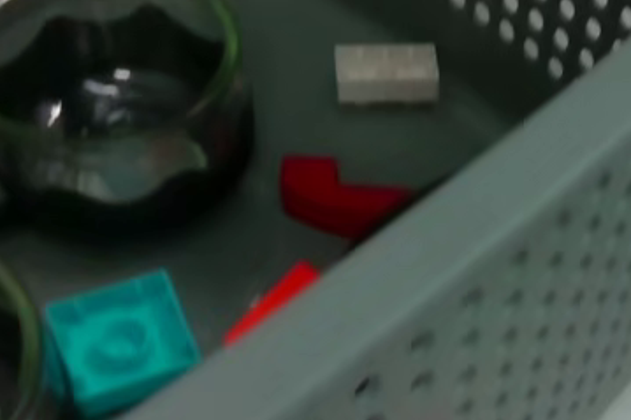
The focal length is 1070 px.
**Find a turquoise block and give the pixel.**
column 122, row 341

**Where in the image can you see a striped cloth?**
Not visible.

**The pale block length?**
1.3 inches.

